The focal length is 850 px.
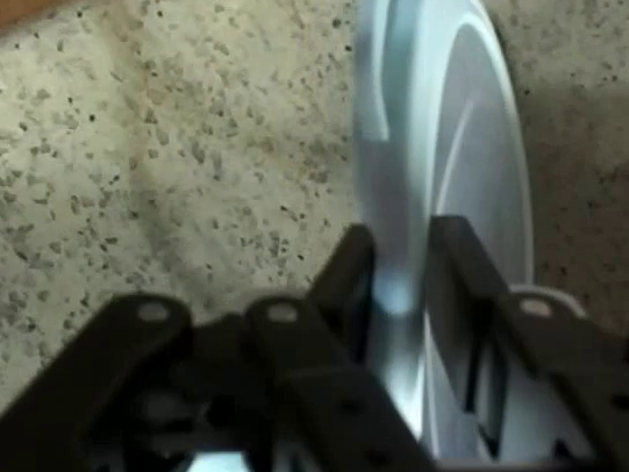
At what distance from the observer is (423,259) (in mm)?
158

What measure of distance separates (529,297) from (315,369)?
43 millimetres

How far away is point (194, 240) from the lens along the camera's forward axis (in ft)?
0.927

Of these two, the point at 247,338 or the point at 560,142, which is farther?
the point at 560,142

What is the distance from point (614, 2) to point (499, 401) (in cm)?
25.3

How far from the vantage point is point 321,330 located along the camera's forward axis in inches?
4.86

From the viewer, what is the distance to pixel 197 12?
27.6cm

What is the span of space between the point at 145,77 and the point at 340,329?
16.2cm

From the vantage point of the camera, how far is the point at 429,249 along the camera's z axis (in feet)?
0.521

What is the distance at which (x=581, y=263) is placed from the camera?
0.336 m

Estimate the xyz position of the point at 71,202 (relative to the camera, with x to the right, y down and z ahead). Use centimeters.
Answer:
(-7.8, -1.1, 26.7)

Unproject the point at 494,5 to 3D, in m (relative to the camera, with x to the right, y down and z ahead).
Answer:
(0.066, -0.085, 0.315)

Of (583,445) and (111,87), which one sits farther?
(111,87)

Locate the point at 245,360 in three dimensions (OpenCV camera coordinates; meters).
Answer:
(-0.009, 0.017, 0.116)

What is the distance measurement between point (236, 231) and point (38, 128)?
7.3cm

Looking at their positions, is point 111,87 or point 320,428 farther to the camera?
point 111,87

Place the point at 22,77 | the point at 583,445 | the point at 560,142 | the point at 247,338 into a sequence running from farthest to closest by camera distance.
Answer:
the point at 560,142 > the point at 22,77 > the point at 247,338 > the point at 583,445

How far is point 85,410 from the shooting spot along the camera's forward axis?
0.332 feet

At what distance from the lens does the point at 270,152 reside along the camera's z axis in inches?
11.39

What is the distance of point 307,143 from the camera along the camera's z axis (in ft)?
0.964

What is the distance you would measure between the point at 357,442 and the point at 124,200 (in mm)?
195

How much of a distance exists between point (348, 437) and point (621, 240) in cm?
27.5

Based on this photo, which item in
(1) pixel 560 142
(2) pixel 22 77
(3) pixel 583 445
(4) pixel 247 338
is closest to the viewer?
(3) pixel 583 445
